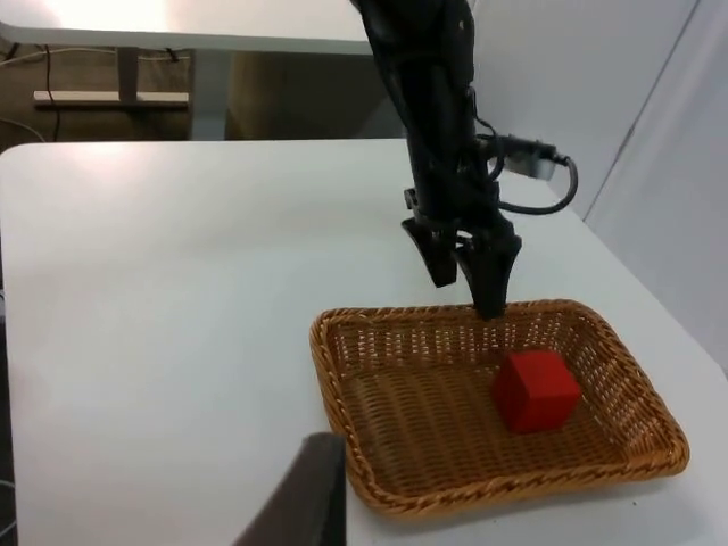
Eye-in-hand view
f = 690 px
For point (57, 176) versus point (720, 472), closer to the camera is point (720, 472).
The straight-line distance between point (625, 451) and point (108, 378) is 447 millimetres.
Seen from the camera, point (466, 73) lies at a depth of 508 millimetres.
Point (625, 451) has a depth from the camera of 615 millimetres.
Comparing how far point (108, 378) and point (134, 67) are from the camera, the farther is point (134, 67).
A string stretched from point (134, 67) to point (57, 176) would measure 1764 millimetres.
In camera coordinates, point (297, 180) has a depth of 853 millimetres.
